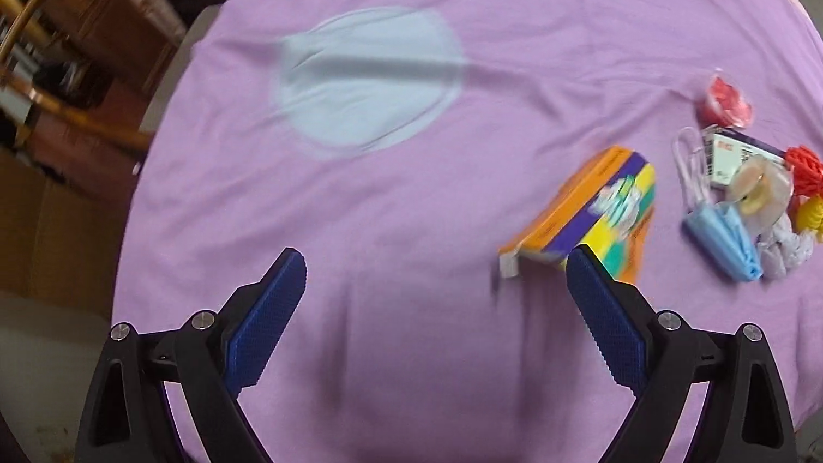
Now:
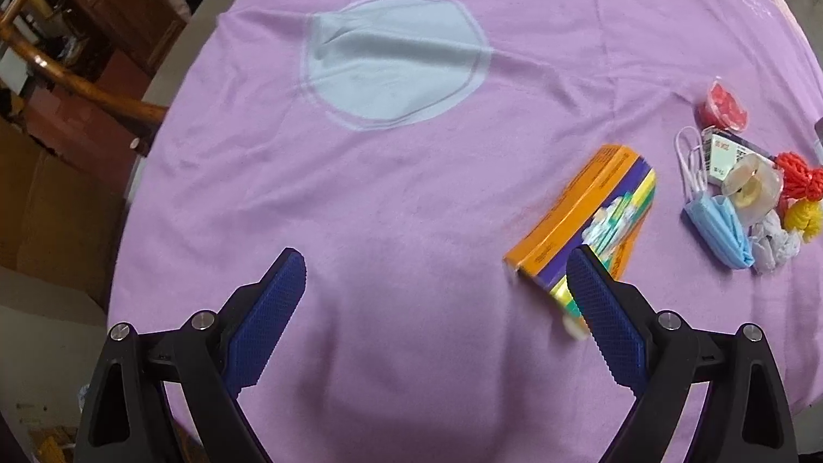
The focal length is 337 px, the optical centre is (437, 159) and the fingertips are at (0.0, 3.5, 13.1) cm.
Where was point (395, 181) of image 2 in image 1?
[367, 211]
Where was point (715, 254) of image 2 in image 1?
[720, 267]
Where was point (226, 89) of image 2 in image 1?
[202, 122]
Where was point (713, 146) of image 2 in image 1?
[715, 147]
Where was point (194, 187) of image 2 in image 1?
[178, 222]
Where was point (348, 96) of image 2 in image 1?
[317, 123]
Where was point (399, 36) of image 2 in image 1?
[367, 55]
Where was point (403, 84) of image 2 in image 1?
[373, 106]
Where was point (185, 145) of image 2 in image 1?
[168, 181]
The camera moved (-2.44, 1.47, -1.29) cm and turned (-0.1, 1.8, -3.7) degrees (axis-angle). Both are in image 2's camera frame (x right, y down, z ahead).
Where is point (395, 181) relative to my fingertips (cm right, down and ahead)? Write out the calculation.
In image 1: (367, 211)
Lens distortion: small
Without the rotation = (367, 211) rotated by (0.1, -1.8, 3.7) degrees = (353, 206)
Parallax in x = 353 − 395 = -42 px
Pixels from centre = 353 − 437 = -84 px
Depth = (focal length × move right − pixels from centre × move ahead) / parallax = (337 × (-2.44) − (-84) × (-1.29)) / (-42) = (-822.28 − 108.36) / (-42) = -930.64 / (-42) = 22.2 cm
Right of the camera = (x − centre x) × depth / focal length = (395 − 437) × 22.2 / 337 = -2.8 cm
Down from the camera = (y − centre y) × depth / focal length = (181 − 159) × 22.2 / 337 = 1.4 cm
Offset = (right, down, depth) − fingertips = (-2.8, 1.4, 22.2) − (0.0, 3.5, 13.1) = (-2.8, -2.1, 9.1) cm
Between the fingers? no
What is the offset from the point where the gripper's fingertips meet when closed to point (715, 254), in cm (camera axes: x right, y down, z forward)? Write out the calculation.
In image 1: (720, 267)
Lens distortion: too large to triangulate
Depth by eye ≈ 18.3 cm
Right of the camera ≈ 21.2 cm
Down from the camera ≈ 7.3 cm
Offset = (right, down, depth) − fingertips = (21.2, 7.3, 18.3) − (0.0, 3.5, 13.1) = (21.2, 3.8, 5.2) cm
Between the fingers? no
